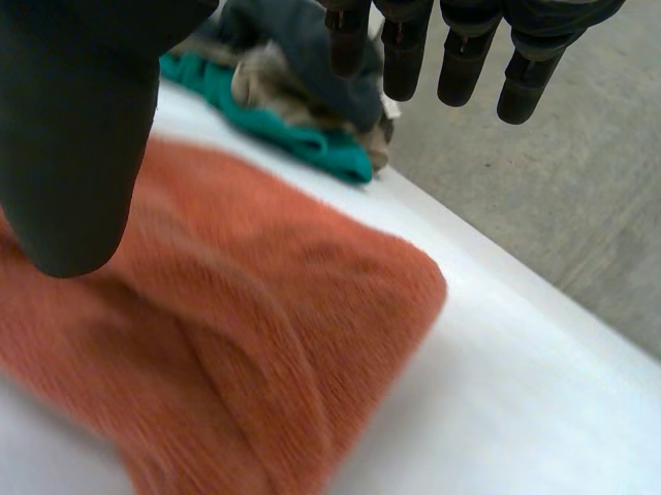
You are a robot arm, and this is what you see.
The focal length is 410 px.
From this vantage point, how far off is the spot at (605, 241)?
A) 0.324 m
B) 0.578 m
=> B) 0.578 m
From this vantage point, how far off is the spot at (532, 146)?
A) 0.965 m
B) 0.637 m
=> B) 0.637 m
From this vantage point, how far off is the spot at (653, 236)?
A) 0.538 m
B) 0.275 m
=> A) 0.538 m
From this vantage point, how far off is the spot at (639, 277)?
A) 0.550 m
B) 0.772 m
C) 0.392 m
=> A) 0.550 m
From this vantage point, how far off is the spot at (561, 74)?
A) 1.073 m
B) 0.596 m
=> B) 0.596 m
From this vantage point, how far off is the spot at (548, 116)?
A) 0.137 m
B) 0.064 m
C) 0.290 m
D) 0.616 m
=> D) 0.616 m
